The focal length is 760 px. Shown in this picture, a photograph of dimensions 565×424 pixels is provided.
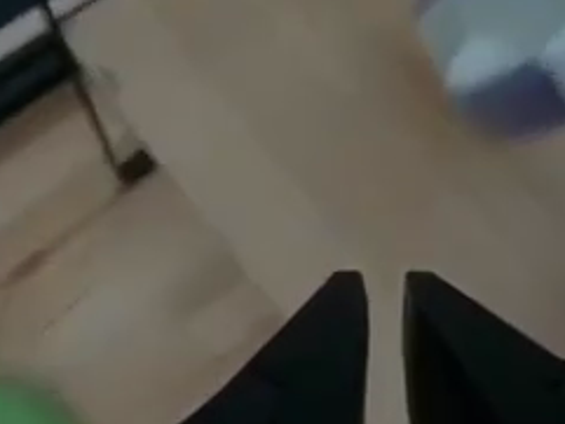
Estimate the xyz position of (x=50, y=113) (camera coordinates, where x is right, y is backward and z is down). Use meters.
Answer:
(-0.113, -0.377, -0.048)

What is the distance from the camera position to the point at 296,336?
0.083m

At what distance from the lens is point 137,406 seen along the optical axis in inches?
13.80

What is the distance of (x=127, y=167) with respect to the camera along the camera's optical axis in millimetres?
374

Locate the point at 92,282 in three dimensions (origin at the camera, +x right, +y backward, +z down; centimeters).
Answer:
(-8.8, -36.1, 3.3)

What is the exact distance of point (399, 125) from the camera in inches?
9.52

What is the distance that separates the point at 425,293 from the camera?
0.098 m

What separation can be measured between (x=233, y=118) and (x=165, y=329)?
155 millimetres

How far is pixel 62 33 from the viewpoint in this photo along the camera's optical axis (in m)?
0.234

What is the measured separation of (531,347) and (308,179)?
0.158 m

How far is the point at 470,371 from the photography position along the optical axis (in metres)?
0.075

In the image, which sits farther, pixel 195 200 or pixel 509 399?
pixel 195 200

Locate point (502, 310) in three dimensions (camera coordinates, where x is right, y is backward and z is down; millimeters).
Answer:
(68, -231, 30)

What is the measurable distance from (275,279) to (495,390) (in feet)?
0.511

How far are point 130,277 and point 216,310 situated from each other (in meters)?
0.043

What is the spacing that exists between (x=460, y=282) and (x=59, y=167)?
218mm

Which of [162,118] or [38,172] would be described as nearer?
[162,118]

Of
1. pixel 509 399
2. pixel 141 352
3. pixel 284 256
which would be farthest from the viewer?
pixel 141 352

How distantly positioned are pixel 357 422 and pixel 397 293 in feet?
0.507

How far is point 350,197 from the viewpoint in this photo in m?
0.234

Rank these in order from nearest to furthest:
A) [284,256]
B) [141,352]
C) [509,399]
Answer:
[509,399] < [284,256] < [141,352]

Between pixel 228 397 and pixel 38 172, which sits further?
pixel 38 172

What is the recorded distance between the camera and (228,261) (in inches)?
14.49
